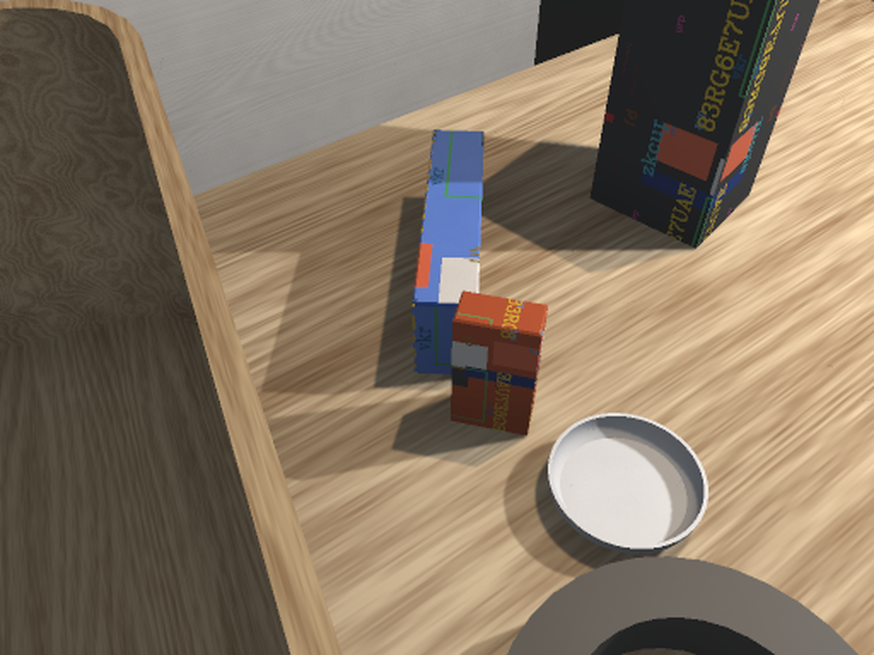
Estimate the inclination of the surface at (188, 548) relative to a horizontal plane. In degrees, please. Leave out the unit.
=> 0
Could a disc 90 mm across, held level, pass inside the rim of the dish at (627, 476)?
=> no
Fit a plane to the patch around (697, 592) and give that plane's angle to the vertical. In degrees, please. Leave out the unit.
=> 90
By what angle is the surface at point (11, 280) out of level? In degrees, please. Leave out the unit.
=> 90
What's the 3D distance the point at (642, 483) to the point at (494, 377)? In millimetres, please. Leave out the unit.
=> 68
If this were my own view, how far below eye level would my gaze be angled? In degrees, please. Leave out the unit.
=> 46
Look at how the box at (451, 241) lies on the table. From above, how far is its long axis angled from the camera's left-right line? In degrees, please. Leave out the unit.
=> 86
